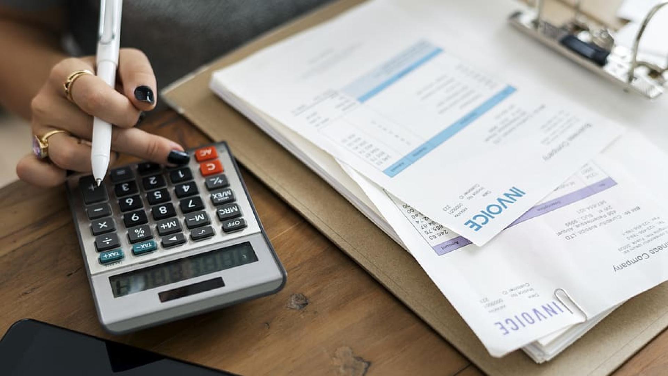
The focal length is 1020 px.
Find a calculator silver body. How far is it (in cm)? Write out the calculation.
Location: (184, 305)
Endpoints: (86, 269), (270, 247)
Size in pixels = sqrt((270 - 86)**2 + (269 - 247)**2) = 185 px
True size ~ 10.2 cm
Depth = focal length * true size / size in pixels = 1020 * 10.2 / 185 = 56.2 cm
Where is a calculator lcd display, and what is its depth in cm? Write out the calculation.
Location: (181, 269)
Endpoints: (111, 288), (253, 251)
Size in pixels = sqrt((253 - 111)**2 + (288 - 251)**2) = 147 px
True size ~ 8.1 cm
Depth = focal length * true size / size in pixels = 1020 * 8.1 / 147 = 56.2 cm
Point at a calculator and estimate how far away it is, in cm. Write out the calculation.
Location: (172, 240)
Endpoints: (79, 238), (270, 244)
Size in pixels = sqrt((270 - 79)**2 + (244 - 238)**2) = 191 px
True size ~ 10.8 cm
Depth = focal length * true size / size in pixels = 1020 * 10.8 / 191 = 57.7 cm
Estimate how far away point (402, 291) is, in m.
0.567
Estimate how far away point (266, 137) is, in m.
0.664
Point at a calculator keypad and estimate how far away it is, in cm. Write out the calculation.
Location: (162, 209)
Endpoints: (79, 222), (242, 190)
Size in pixels = sqrt((242 - 79)**2 + (222 - 190)**2) = 166 px
True size ~ 9.7 cm
Depth = focal length * true size / size in pixels = 1020 * 9.7 / 166 = 59.6 cm
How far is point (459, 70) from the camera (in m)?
0.691
